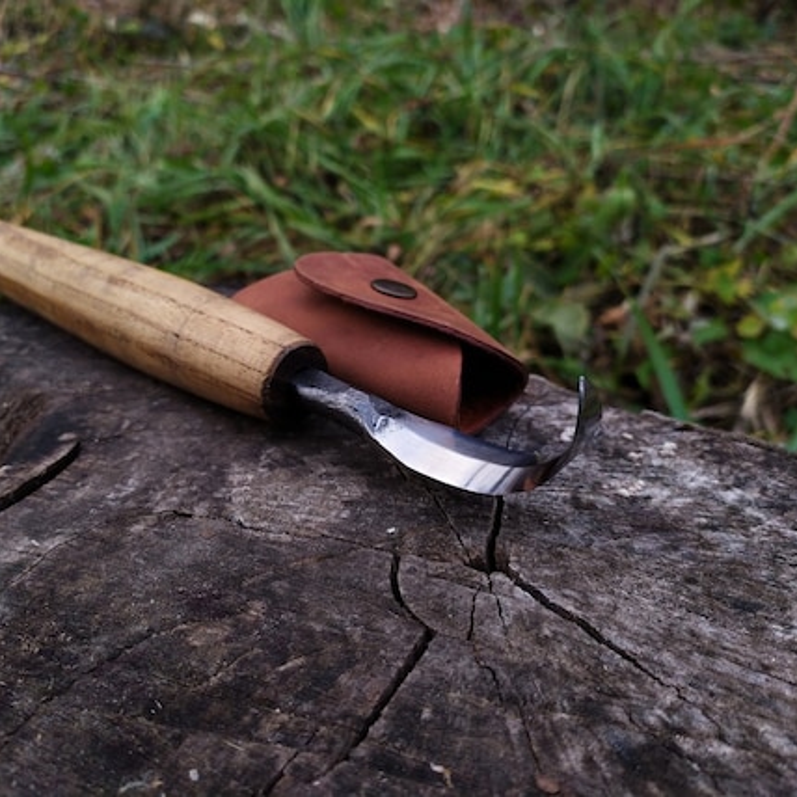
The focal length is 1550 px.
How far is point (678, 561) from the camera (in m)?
0.34
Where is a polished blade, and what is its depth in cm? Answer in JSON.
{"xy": [445, 442], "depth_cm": 36.0}
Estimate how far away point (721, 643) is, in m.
0.32
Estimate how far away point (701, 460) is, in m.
0.38
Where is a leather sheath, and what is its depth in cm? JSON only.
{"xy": [391, 337], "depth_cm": 39.7}
